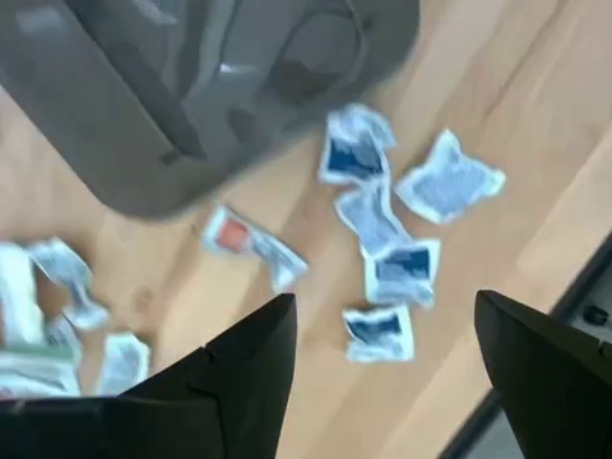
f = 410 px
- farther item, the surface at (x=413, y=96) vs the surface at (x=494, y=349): The surface at (x=413, y=96).
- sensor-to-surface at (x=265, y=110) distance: 22.8 centimetres.
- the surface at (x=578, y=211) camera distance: 23.8 centimetres.
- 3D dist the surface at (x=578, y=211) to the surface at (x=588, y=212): 0.7 centimetres.
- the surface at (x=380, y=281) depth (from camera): 25.3 centimetres.
